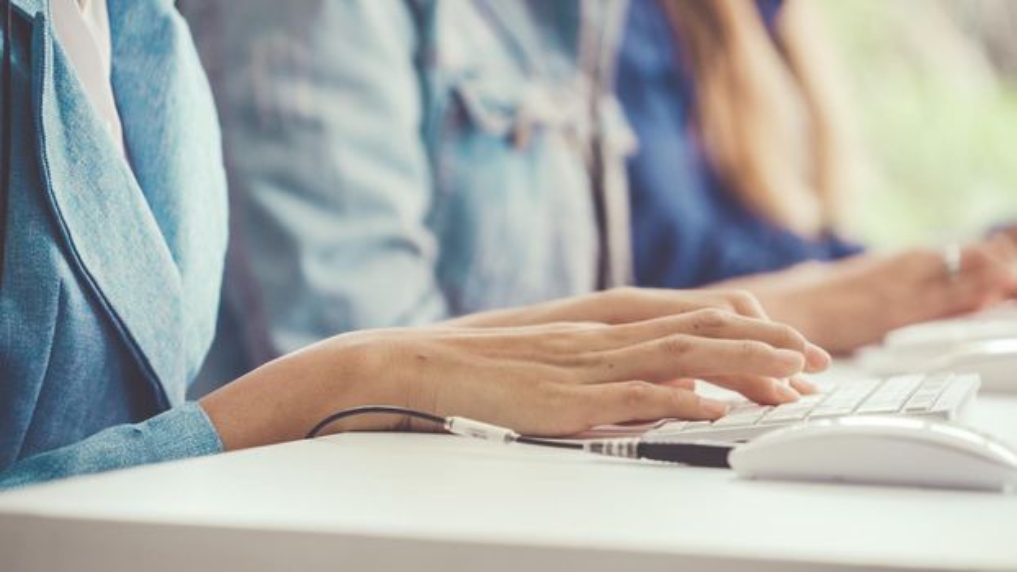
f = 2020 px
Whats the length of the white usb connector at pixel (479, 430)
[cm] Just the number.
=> 2.6
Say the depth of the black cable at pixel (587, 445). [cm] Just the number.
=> 68.6
